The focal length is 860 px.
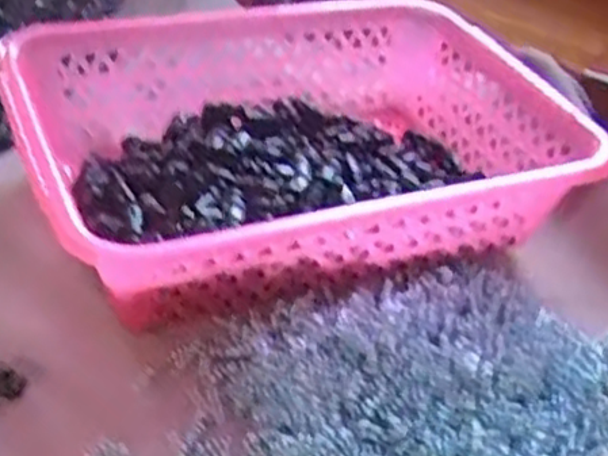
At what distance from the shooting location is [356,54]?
62.1cm

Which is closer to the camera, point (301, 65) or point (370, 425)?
point (370, 425)

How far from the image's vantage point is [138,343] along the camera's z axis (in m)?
0.420

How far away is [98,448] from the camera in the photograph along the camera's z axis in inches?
14.37

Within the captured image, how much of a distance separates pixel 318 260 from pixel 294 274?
15 millimetres

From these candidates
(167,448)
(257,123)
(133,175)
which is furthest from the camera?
(257,123)

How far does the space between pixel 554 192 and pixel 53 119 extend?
0.953ft

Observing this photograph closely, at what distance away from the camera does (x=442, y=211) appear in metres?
0.432

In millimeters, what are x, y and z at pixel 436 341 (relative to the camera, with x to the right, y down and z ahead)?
(66, 56, 429)

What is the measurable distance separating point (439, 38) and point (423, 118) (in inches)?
2.22

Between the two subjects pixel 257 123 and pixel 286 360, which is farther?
pixel 257 123

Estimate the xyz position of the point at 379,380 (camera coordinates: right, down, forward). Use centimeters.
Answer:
(3.5, 7.1, 39.8)

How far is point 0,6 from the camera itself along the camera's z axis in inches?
24.79

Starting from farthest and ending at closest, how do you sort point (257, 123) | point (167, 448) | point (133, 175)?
point (257, 123), point (133, 175), point (167, 448)

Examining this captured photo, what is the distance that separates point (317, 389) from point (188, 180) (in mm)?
143

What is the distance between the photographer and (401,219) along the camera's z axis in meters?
0.425

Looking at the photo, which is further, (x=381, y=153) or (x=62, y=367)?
(x=381, y=153)

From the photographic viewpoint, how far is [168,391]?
0.398 m

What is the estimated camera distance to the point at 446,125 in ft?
2.009

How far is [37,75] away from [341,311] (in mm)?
233

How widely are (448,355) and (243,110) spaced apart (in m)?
0.232

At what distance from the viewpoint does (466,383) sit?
0.403m

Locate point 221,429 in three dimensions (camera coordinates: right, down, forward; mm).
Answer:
(-37, 90, 380)
